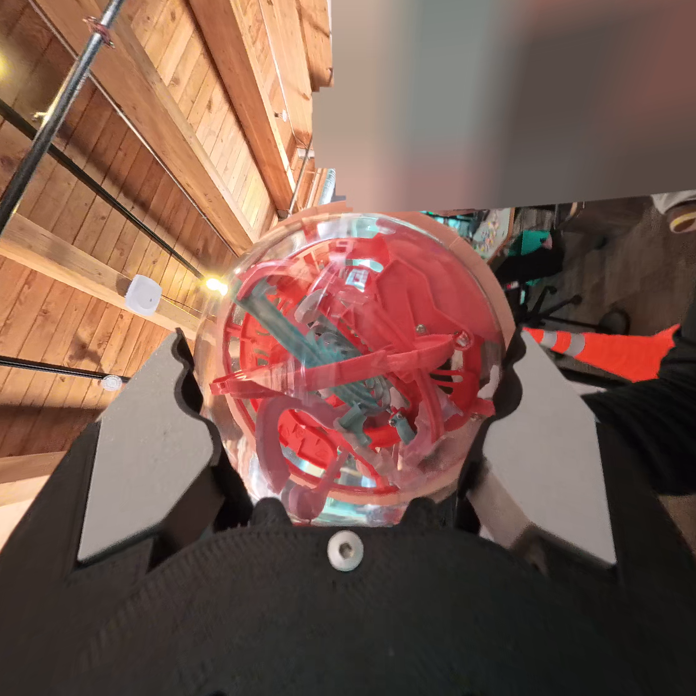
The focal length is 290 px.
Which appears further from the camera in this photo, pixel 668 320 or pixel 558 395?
pixel 668 320

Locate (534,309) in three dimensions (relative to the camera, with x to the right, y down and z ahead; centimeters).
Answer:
(170.8, -35.1, 267.9)

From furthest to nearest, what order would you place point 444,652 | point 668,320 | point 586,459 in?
point 668,320 > point 586,459 > point 444,652

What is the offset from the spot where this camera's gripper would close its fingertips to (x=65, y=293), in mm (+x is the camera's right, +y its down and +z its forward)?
(-1855, -343, 1766)

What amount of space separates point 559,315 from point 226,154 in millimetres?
3694

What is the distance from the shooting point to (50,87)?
1.633 metres

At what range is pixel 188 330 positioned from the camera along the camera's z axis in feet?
8.577

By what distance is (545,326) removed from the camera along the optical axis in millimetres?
2497

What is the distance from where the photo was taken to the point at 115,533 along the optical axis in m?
0.055

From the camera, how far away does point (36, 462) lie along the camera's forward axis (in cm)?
182.2

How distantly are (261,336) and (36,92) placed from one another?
259.7 centimetres

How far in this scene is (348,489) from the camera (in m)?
0.127

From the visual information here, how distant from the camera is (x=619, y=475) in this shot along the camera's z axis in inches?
2.55

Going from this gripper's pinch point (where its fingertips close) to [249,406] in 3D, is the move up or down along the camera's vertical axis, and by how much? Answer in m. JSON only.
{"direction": "down", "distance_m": 0.040}

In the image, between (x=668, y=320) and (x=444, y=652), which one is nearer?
(x=444, y=652)

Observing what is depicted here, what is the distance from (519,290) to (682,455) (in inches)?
112.11

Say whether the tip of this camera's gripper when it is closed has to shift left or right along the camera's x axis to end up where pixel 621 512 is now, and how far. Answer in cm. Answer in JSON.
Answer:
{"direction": "right", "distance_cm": 5.4}

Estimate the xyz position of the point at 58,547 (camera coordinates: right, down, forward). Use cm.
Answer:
(-5.3, 3.6, 5.3)

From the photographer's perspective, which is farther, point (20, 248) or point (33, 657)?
point (20, 248)

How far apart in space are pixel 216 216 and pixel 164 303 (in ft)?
4.243

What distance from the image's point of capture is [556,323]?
238.3cm

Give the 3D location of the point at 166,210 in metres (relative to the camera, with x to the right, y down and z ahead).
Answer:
(-1.609, -1.222, 2.595)

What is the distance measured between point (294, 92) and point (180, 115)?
2.885 metres

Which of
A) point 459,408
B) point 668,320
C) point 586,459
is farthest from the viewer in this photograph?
point 668,320

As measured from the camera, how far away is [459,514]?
8.2 centimetres

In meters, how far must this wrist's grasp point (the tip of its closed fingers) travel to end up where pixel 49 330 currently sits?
2.570

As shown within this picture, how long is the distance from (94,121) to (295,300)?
2.804 metres
